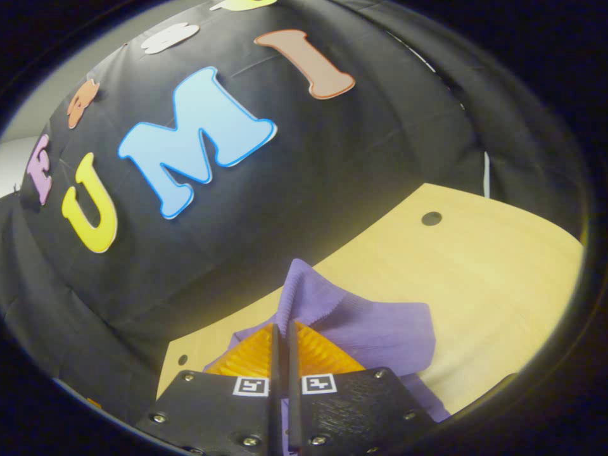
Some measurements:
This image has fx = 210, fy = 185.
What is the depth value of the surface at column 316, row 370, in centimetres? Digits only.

7.3

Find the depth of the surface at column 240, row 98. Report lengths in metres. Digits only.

0.338

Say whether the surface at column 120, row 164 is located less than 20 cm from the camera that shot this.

No.

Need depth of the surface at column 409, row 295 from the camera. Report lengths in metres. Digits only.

0.298

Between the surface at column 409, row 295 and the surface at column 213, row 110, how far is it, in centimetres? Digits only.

55.8

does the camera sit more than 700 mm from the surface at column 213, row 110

No.

